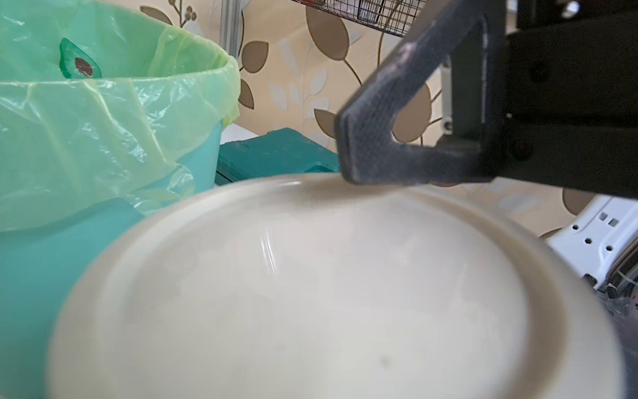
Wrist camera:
[request] From the camera's point of view, is the surface at (495, 171) or the yellow-green bag near (44, 136) farther away?
[reply] yellow-green bag near (44, 136)
[request] From the camera's point of view, is the surface at (31, 99) or the surface at (58, 1) farther away?
[reply] surface at (58, 1)
[request] From the camera's point of view, is the surface at (54, 307) or the surface at (24, 98) farther away?
[reply] surface at (54, 307)
[request] From the camera's point of view, is the surface at (154, 3) or the surface at (41, 154) farther away?
[reply] surface at (154, 3)
[request] Give me the direct distance from the surface at (31, 99) to the yellow-green bag near (44, 136). (in centimeters) Digits only.
[reply] 1.5
[request] How far does the surface at (58, 1) sit from the surface at (154, 3)? (in centimeters) Digits only.
[reply] 37.8
